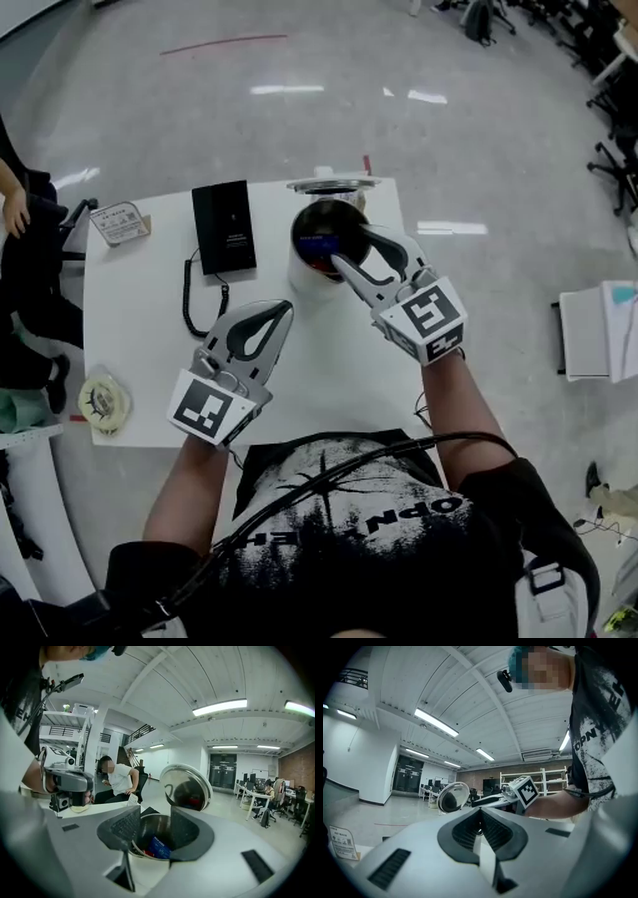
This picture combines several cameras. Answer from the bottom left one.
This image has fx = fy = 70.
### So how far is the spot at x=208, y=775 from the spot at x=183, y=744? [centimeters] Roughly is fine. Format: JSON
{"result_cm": 282}

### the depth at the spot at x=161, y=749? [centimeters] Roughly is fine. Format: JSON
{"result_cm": 488}

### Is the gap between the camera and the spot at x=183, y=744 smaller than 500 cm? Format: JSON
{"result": true}

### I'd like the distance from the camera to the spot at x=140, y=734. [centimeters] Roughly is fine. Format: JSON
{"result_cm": 522}

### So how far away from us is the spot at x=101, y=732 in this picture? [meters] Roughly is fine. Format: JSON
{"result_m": 5.92}

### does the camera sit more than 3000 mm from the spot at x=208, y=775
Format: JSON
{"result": true}

